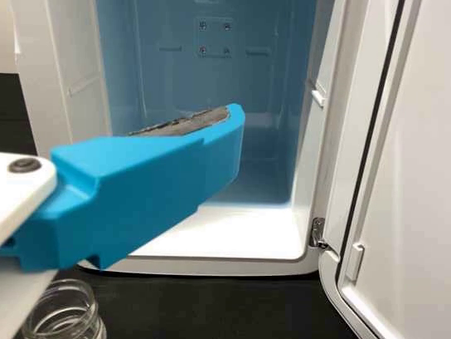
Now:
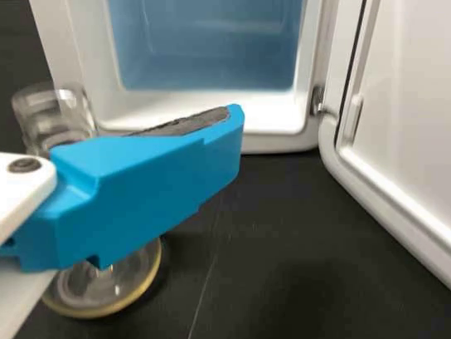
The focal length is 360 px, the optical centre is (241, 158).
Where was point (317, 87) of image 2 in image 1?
[316, 220]
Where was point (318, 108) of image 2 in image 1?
[318, 240]
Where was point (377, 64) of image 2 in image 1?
[378, 220]
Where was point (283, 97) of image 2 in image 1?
[279, 212]
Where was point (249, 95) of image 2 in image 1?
[247, 208]
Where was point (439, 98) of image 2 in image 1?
[443, 275]
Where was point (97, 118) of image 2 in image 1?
hidden
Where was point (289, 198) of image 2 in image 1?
out of view
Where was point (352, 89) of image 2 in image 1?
[353, 235]
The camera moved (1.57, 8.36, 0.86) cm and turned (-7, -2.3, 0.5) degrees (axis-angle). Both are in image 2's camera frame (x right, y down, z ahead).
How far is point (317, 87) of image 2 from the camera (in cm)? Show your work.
In image 1: (316, 220)
Lens distortion: small
Without the rotation = (316, 220) rotated by (7, 2.3, -0.5) degrees = (330, 175)
Parallax in y = 175 - 87 = 88 px
Pixels from centre = 175 - 158 = 17 px
Depth = (focal length × move down - pixels from centre × move ahead) / parallax = (360 × 8.36 - 17 × 0.86) / 88 = (3009.6 - 14.62) / 88 = 2994.98 / 88 = 34.0 cm
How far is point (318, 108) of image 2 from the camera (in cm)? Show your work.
In image 1: (318, 240)
Lens distortion: small
Without the rotation = (318, 240) rotated by (7, 2.3, -0.5) degrees = (332, 195)
Parallax in y = 195 - 108 = 87 px
Pixels from centre = 195 - 158 = 37 px
Depth = (focal length × move down - pixels from centre × move ahead) / parallax = (360 × 8.36 - 37 × 0.86) / 87 = (3009.6 - 31.82) / 87 = 2977.78 / 87 = 34.2 cm
